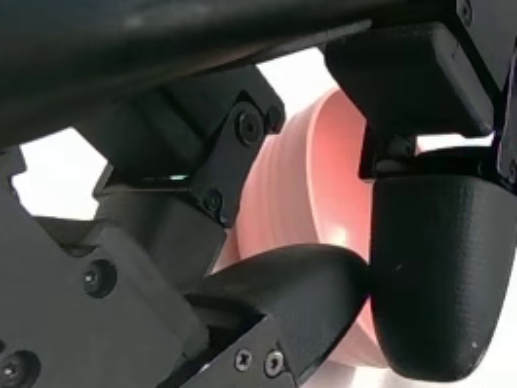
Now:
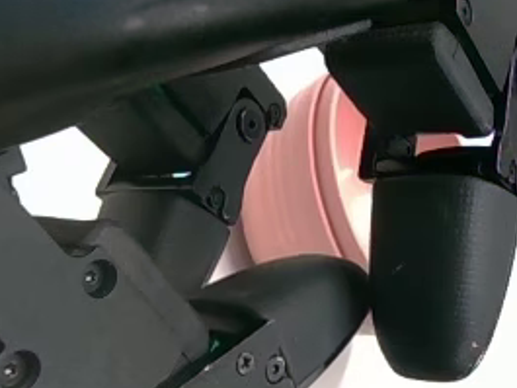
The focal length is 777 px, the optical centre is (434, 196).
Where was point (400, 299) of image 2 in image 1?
moved
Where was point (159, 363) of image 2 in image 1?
on the gripper
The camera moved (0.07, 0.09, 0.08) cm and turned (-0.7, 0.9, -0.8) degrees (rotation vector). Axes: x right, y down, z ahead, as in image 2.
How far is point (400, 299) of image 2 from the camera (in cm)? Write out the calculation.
Match in image 1: it moved, so can't triangulate
Estimated depth ≈ 13.6 cm
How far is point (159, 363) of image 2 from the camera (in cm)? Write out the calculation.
Match in image 1: it moves with the camera, so can't triangulate
Estimated depth ≈ 9.3 cm
